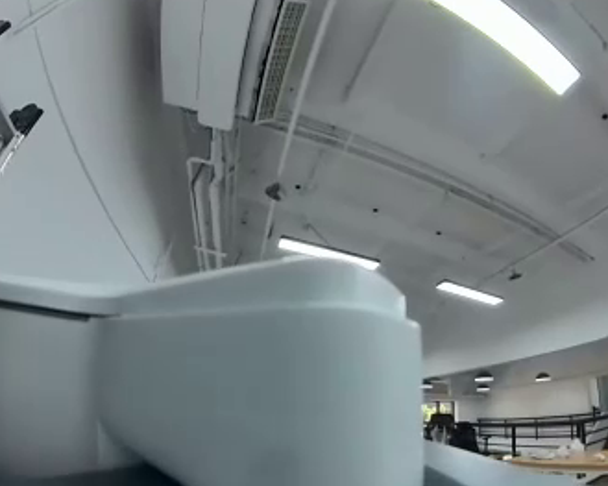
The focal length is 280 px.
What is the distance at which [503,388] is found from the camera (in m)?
5.24

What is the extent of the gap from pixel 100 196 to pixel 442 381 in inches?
267.26

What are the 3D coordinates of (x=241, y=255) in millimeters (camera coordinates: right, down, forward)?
(-1135, 219, 5042)

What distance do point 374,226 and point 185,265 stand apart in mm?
2724

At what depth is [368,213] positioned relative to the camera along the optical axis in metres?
3.43

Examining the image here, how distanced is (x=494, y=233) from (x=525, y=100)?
195.7 centimetres

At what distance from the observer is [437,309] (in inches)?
223.63

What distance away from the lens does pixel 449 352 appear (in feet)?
17.13

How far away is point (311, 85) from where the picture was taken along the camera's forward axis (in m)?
2.13

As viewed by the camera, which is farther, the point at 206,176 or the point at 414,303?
the point at 414,303

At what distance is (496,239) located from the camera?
3.27 metres

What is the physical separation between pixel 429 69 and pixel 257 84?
120.5 cm

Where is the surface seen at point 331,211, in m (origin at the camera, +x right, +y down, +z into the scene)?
(0.344, -0.400, 3.529)

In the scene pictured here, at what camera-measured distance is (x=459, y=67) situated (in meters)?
1.71

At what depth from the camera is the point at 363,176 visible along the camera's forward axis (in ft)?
9.58

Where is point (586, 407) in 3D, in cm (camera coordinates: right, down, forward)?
(624.6, 342.2, 360.2)

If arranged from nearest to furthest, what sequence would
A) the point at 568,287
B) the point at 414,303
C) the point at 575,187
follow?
1. the point at 575,187
2. the point at 568,287
3. the point at 414,303

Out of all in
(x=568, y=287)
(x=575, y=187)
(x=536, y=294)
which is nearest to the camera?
(x=575, y=187)

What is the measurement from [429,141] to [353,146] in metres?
0.67

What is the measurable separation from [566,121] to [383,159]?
1.65 meters

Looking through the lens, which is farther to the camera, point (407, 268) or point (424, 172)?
point (407, 268)

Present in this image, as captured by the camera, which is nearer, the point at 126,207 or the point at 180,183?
the point at 126,207

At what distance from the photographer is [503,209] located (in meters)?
2.64
